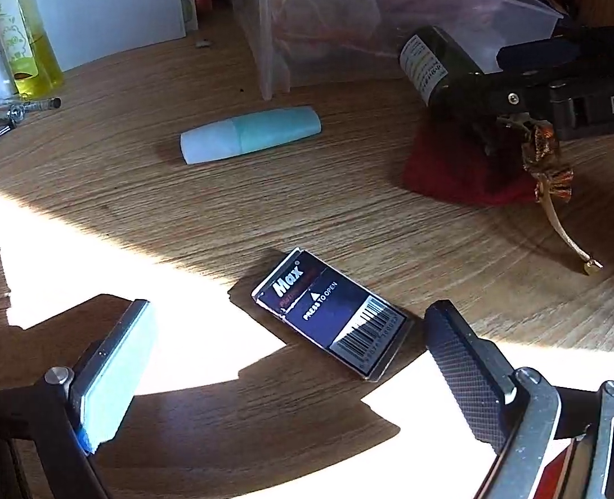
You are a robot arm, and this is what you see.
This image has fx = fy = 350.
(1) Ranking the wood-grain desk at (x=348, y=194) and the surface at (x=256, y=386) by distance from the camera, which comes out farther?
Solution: the wood-grain desk at (x=348, y=194)
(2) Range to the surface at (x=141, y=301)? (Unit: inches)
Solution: approximately 4.1 inches
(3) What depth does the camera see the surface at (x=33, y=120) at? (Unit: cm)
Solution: approximately 18.4 centimeters
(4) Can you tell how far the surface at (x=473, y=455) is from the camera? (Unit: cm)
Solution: approximately 9.4 centimeters
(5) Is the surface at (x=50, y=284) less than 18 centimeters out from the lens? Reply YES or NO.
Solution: YES
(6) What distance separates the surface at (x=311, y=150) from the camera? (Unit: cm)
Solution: approximately 17.0 centimeters
